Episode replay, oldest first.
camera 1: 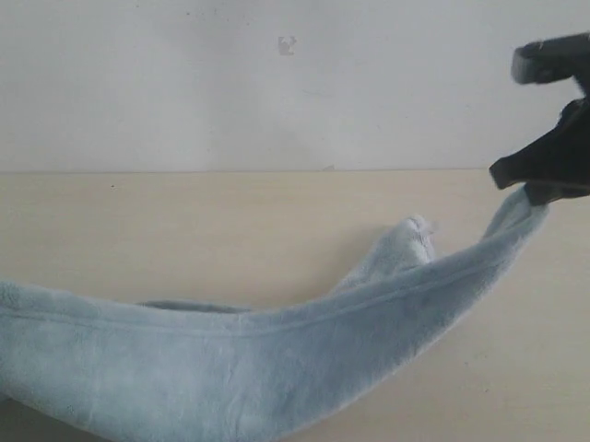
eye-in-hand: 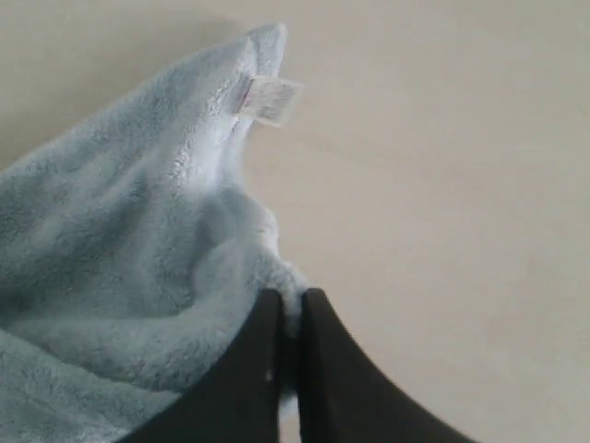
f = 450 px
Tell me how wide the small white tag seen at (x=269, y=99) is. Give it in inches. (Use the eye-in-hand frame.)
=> 1.4
